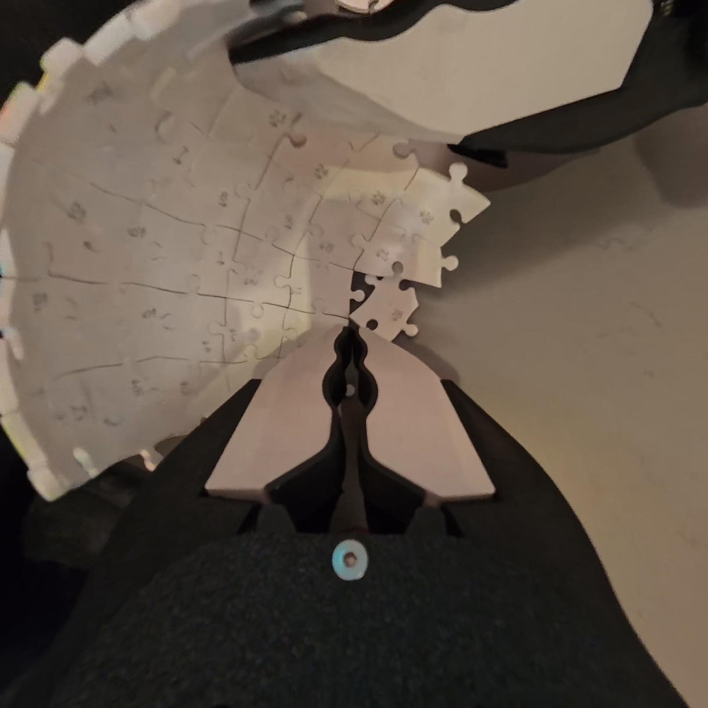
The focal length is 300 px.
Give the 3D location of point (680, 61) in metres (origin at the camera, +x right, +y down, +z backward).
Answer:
(0.080, -0.072, -0.073)

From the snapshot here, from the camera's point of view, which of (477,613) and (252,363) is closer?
(477,613)

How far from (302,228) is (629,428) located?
0.500 feet

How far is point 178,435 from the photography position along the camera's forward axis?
10.2 cm

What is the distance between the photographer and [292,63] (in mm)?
60

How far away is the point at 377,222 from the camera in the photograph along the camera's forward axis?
0.406 feet

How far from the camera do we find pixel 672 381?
0.11m

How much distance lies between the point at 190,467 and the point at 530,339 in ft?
0.43

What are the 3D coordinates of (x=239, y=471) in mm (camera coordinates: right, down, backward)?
(-26, 26, -67)

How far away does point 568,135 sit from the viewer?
81 mm

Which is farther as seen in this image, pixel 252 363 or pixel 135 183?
pixel 252 363

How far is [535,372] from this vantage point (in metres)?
0.13

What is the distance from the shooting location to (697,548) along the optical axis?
0.357 ft

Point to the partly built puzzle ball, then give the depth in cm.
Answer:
(191,249), 9.6 cm

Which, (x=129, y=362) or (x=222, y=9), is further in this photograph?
(x=129, y=362)

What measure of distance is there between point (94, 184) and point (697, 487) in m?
0.20

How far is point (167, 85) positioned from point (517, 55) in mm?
75

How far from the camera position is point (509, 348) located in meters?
0.13
